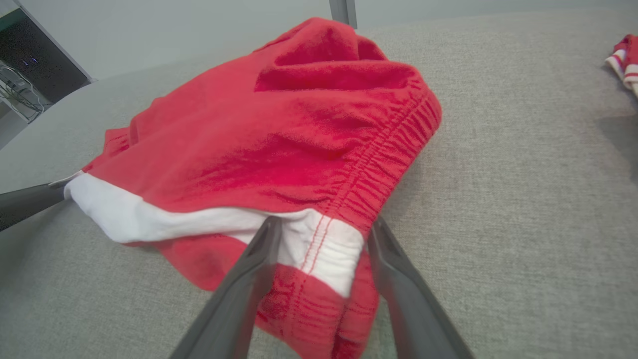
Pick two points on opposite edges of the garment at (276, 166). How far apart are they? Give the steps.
Actual size ~ 15.9 cm
Opposite edges: (202, 288), (358, 36)
Size in the image = sqrt((358 - 202)**2 + (288 - 36)**2) = 296 px
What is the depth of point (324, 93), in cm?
10.8
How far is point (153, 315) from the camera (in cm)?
14.4
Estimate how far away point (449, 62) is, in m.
0.21
